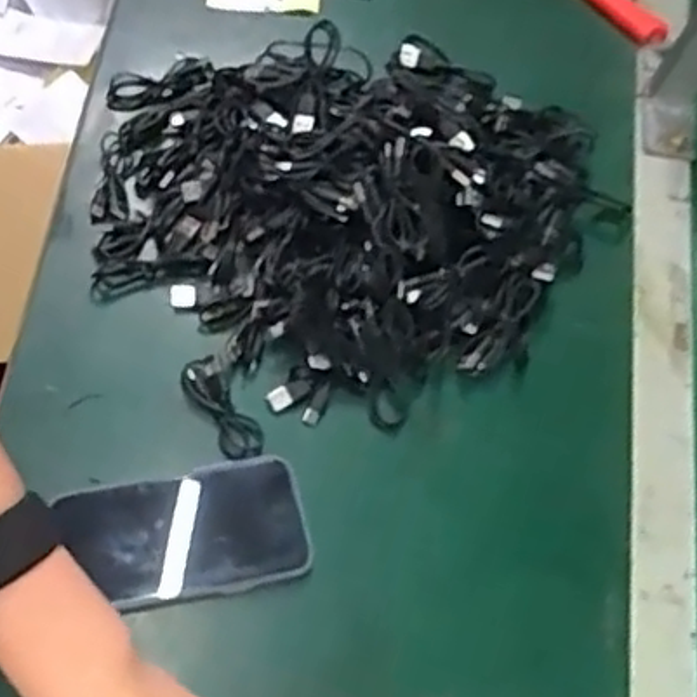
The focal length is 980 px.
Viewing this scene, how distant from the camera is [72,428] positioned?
576mm

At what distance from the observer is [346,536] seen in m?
0.583

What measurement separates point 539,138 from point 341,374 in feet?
0.777

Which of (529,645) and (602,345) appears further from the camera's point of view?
(602,345)

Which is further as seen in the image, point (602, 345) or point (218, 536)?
point (602, 345)

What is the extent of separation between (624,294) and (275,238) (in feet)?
0.790

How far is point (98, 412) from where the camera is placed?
0.583 metres

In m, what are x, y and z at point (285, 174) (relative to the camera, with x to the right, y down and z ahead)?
(-0.042, -0.111, 0.636)

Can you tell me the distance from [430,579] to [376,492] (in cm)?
6.1

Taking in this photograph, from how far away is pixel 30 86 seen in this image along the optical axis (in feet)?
2.883

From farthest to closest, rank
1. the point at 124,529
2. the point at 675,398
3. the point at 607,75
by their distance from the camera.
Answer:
1. the point at 607,75
2. the point at 675,398
3. the point at 124,529

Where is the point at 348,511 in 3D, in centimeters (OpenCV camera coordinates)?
(-0.1, 9.9, 59.1)

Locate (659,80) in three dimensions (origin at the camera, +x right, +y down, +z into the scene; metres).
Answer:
(0.228, -0.198, 0.780)

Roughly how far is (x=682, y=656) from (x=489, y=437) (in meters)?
0.168

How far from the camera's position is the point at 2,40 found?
904 millimetres

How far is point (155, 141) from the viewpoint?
67.4cm

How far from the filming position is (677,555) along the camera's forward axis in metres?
0.612

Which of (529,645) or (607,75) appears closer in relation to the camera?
(529,645)

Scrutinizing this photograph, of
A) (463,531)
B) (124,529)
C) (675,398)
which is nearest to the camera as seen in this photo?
(124,529)

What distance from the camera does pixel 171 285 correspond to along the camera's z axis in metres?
0.632

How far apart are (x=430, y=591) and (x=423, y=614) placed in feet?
0.049

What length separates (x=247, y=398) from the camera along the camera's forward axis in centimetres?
61.0

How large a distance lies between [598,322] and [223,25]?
35.0 centimetres
